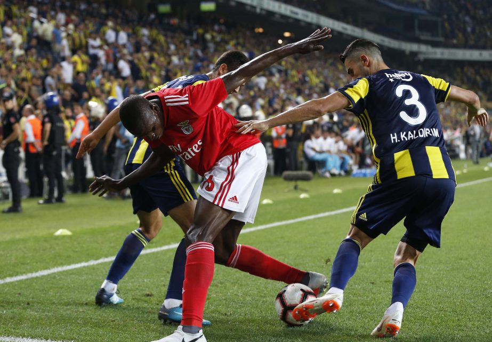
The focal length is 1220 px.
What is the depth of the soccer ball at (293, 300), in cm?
812.5
